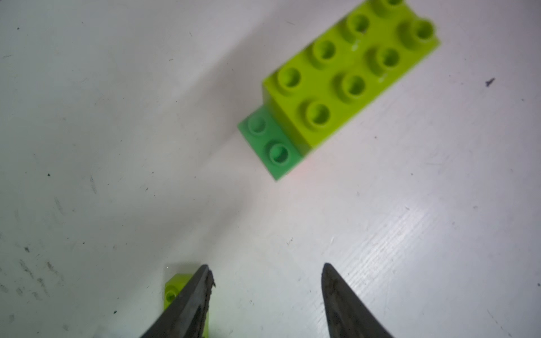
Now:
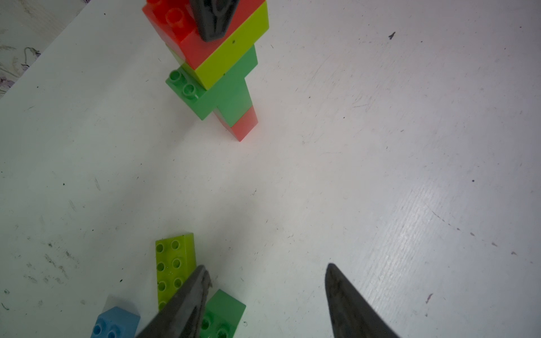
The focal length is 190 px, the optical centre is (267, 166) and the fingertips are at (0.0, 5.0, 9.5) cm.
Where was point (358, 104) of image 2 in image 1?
[432, 161]
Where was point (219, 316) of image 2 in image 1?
out of view
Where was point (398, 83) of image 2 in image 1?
[483, 147]
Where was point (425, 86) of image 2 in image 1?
[514, 159]
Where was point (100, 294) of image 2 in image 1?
[88, 322]
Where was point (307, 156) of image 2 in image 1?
[360, 212]
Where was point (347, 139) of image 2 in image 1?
[410, 202]
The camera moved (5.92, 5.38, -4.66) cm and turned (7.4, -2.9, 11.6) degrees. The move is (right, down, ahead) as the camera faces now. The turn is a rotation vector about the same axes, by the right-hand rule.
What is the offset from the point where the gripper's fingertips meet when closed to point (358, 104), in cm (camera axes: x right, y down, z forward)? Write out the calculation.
Same point in image 1: (432, 161)
Lens distortion: small
With the camera's turn undone = (432, 161) rotated by (-7.4, 2.9, -11.6) degrees = (446, 150)
Parallax in x = 446 - 358 = 88 px
Pixels from centre = 446 - 267 = 179 px
Depth = (focal length × move right - pixels from centre × move ahead) / parallax = (190 × 5.92 - 179 × (-4.66)) / 88 = (1124.8 - (-834.14)) / 88 = 1958.94 / 88 = 22.3 cm
Right of the camera ≈ 10.6 cm
Down from the camera ≈ -6.8 cm
From the fingertips = (right, down, depth) - fingertips = (10.6, -6.8, 22.3) - (0.0, 5.0, 9.5) = (10.6, -11.8, 12.8) cm
If I closed now, would that point be between the fingertips? no
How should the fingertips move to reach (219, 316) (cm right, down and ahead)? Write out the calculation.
Same point in image 1: out of view, so can't triangulate
Depth by eye ≈ 15.5 cm
Right of the camera ≈ -4.0 cm
Down from the camera ≈ 11.5 cm
From the fingertips = (right, down, depth) - fingertips = (-4.0, 11.5, 15.5) - (0.0, 5.0, 9.5) = (-4.0, 6.5, 6.0) cm
If I closed now, would that point be between the fingertips? no
